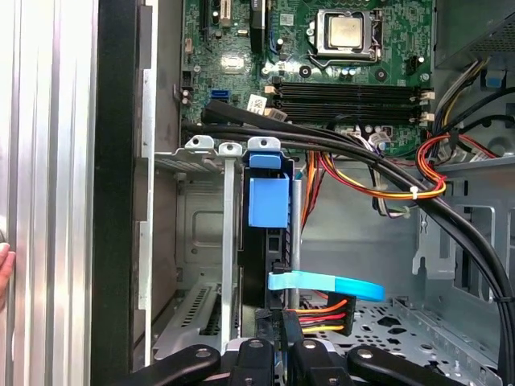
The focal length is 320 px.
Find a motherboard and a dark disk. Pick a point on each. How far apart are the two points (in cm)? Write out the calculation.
Motherboard: pixel (344, 64), depth ~ 31.0 cm
Dark disk: pixel (304, 71), depth ~ 30.9 cm
Difference in the image plane ~ 4.0 cm
Depth difference = 31.0 - 30.9 = 0.1 cm
Straight-line distance = sqrt(difference in the image plane**2 + depth difference**2) = sqrt(4.0**2 + 0.1**2) = 4.0 cm
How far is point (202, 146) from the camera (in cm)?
16.8
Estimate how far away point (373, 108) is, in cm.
30.4
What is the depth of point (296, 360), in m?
0.10
